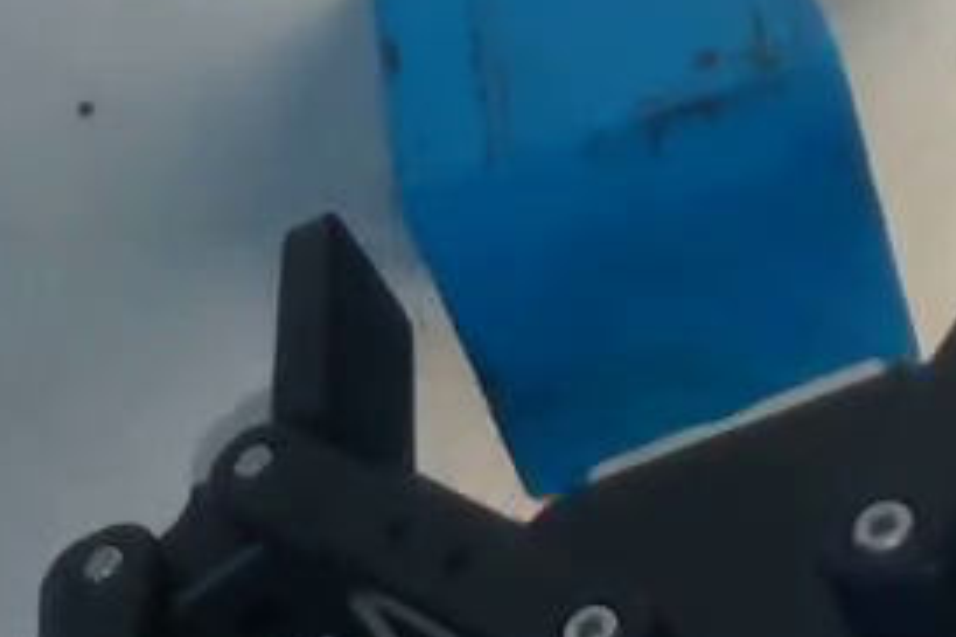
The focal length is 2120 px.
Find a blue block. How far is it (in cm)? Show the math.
Position in the image: (632, 169)
Endpoints: (421, 247), (850, 95)
Apparent size = sqrt((850 - 421)^2 + (247 - 95)^2) = 455 px
Real size: about 4.8 cm
Depth = focal length * real size / apparent size = 2120 * 4.8 / 455 = 22.4 cm
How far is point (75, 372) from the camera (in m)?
0.30
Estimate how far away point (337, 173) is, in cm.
28.4
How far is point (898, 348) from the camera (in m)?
0.24
